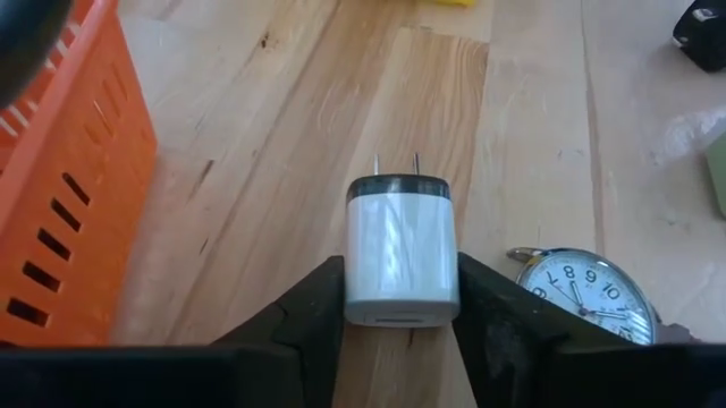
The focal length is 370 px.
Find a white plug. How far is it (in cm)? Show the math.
Position in the image: (402, 271)
Edges: (347, 240), (455, 240)
Span in pixels = 455 - 347 = 108 px
Physical span ~ 2.7 cm
Depth = focal length * physical span / span in pixels = 370 * 2.7 / 108 = 9.3 cm
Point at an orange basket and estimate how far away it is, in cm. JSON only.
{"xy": [76, 132], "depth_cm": 7.9}
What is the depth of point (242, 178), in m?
0.13
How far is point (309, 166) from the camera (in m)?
0.14
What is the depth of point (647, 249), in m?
0.12
